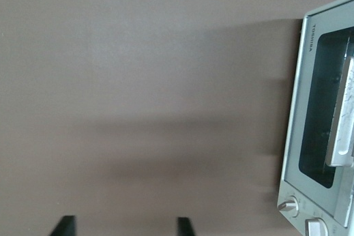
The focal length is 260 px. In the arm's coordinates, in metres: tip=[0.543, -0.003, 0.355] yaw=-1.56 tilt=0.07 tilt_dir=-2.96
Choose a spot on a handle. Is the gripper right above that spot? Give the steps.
Handle: at (349, 108)
Where the gripper would land: (139, 124)
Error right in the image ~ 0.259 m
Error up in the image ~ 0.044 m
Image right, in the arm's axes = (cos(yaw), sin(yaw)) = (cos(-1.56), sin(-1.56)) = (0.011, -1.000)
Image up, in the arm's axes = (-sin(yaw), cos(yaw)) = (1.000, 0.011)
Move = error right * image right + error up * image up = 0.259 * (0.011, -1.000) + 0.044 * (1.000, 0.011) = (0.047, -0.259) m
Goal = tip + move = (0.543, -0.003) + (0.047, -0.259) = (0.590, -0.262) m
Length of the move = sqrt(0.047**2 + (-0.259)**2) = 0.263 m
Lined up (within 0.02 m)? 0.263 >= 0.02, so no
